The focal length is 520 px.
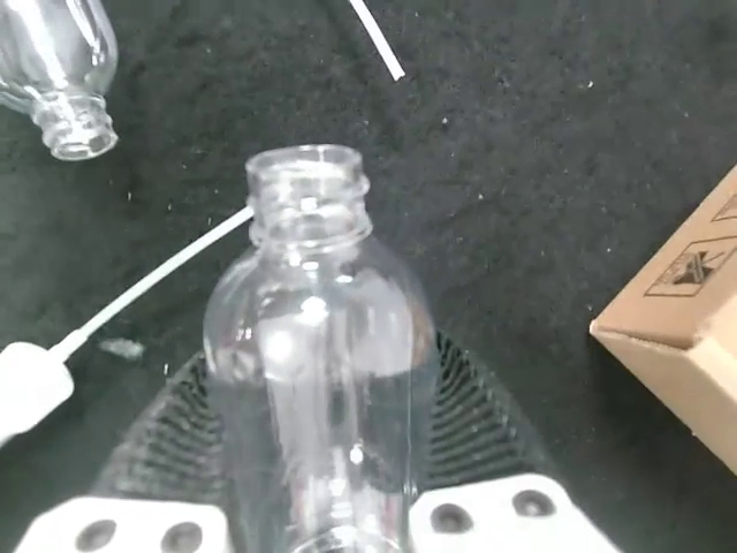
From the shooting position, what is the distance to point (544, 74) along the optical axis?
0.176 m

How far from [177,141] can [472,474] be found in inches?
5.53

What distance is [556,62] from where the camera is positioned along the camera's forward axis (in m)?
0.176

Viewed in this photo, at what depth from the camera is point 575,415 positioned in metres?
0.175

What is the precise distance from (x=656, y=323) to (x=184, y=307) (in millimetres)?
142

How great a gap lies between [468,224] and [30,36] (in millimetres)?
141

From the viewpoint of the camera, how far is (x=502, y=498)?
0.079 m

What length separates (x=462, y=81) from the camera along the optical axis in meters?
0.175

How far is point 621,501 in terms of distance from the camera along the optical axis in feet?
0.573

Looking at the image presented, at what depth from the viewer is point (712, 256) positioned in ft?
0.466

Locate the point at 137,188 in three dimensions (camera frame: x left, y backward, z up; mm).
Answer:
(74, -173, 27)

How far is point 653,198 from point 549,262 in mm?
41

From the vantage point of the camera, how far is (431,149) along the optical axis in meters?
0.175

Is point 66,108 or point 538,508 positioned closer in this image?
point 538,508

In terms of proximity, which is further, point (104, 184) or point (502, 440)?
point (104, 184)

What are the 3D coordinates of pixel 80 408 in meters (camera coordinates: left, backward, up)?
(0.093, -0.173, -0.046)

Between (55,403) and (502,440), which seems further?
(55,403)

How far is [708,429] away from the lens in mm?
154

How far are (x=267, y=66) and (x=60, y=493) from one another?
157 millimetres

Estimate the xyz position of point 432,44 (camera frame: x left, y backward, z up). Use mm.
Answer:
(-23, -176, 75)
